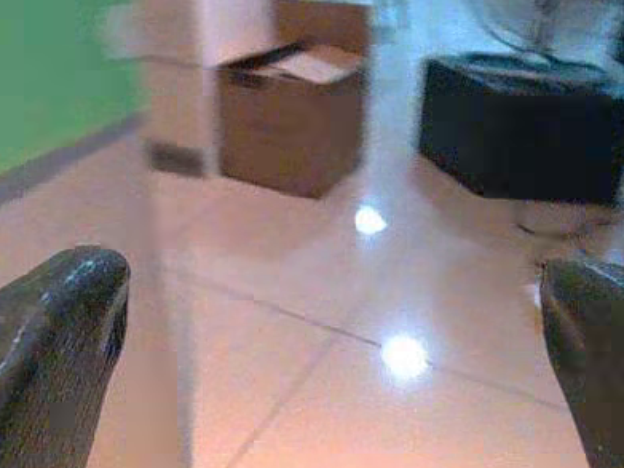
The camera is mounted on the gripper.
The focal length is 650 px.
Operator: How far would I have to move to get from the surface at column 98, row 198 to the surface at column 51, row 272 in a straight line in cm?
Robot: It comes to 49.9 cm.
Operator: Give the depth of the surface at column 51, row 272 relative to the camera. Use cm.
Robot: Its depth is about 8.2 cm.
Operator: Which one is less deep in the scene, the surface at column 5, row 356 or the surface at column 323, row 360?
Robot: The surface at column 5, row 356 is the nearer one.
